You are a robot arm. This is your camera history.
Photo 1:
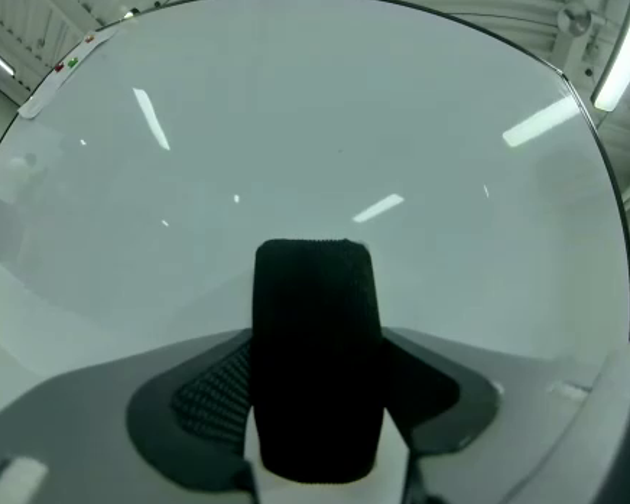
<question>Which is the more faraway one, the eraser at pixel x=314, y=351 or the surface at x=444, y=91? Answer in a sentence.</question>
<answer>The surface at x=444, y=91, it's more distant.</answer>
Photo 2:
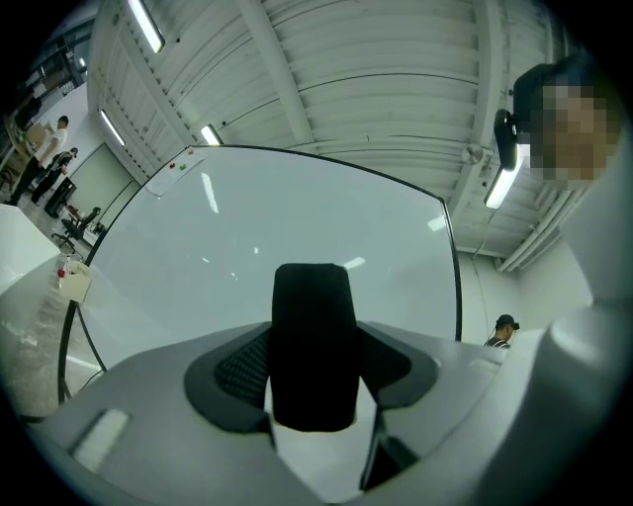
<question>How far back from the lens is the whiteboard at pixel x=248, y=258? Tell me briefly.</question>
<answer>About 26.9 cm.</answer>
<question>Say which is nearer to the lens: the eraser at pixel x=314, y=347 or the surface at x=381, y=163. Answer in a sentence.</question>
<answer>The eraser at pixel x=314, y=347 is nearer.</answer>
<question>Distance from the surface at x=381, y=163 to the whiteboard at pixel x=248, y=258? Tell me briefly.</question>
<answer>Close to 157.6 cm.</answer>
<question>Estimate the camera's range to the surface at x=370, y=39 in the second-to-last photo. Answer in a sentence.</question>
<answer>The camera is 15.4 cm from the surface at x=370, y=39 in the second-to-last photo.</answer>
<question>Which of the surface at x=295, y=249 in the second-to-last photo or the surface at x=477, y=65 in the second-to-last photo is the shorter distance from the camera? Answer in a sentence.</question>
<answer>That's the surface at x=295, y=249 in the second-to-last photo.</answer>
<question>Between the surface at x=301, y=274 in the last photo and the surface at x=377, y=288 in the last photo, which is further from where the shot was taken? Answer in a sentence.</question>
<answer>It would be the surface at x=377, y=288 in the last photo.</answer>
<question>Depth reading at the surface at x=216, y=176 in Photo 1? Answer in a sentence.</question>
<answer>I'd estimate 13.0 cm.</answer>
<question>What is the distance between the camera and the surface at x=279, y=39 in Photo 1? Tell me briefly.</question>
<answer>About 15.6 cm from the camera.</answer>
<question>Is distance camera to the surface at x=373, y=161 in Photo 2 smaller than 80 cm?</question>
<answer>No.</answer>
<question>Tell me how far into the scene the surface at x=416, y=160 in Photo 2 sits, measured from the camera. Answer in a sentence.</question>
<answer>The depth is 112.3 cm.</answer>
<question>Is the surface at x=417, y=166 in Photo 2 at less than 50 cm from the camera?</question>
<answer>No.</answer>
